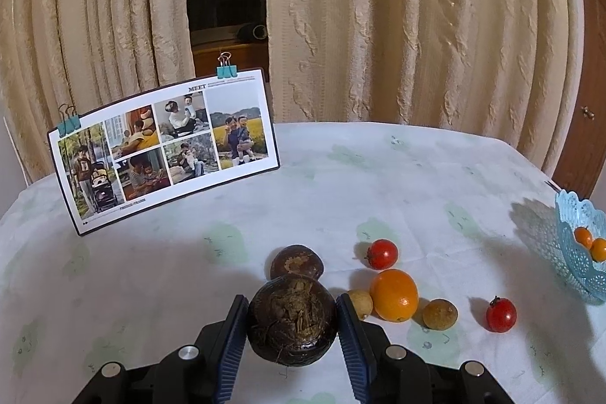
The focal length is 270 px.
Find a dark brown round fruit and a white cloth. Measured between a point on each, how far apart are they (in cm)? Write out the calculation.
Dark brown round fruit: pixel (293, 327), depth ≈ 10.0 cm
White cloth: pixel (378, 191), depth ≈ 31.7 cm
Offset across the image ≈ 13.7 cm
Depth offset = 31.7 - 10.0 = 21.7 cm
Total distance = √(offset across the image² + depth offset²) = √(13.7² + 21.7²) = 25.7 cm
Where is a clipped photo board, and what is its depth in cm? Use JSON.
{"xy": [145, 150], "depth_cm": 27.7}
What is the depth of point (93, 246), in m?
0.25
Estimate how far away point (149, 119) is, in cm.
26.5
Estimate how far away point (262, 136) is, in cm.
33.8
